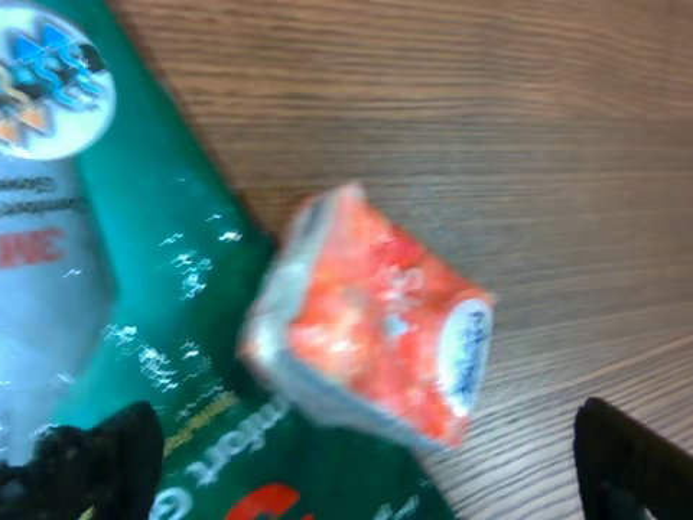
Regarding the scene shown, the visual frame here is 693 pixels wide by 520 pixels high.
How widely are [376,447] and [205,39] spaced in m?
0.138

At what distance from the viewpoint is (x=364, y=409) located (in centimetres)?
12.7

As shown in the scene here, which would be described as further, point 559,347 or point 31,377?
point 559,347

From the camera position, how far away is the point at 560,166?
0.194 meters

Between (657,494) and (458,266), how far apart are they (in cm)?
11.8

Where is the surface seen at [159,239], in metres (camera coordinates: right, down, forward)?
(-0.048, -0.005, 0.123)

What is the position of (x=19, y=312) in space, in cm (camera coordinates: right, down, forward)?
(-7.4, 1.2, 11.0)

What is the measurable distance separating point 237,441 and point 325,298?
0.052 meters

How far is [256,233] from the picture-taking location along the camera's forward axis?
13.7cm

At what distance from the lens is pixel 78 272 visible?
11.5cm

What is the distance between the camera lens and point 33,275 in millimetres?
111

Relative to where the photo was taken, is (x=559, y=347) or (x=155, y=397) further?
(x=559, y=347)

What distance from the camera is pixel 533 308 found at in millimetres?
197

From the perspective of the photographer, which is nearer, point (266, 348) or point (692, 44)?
point (266, 348)

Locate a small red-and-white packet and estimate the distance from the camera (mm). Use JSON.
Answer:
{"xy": [373, 343], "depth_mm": 124}

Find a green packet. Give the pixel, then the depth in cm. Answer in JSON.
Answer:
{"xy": [124, 360], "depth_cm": 12.1}

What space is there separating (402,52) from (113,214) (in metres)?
0.104

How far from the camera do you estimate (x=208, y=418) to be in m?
0.131

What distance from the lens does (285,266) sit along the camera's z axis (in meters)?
0.121
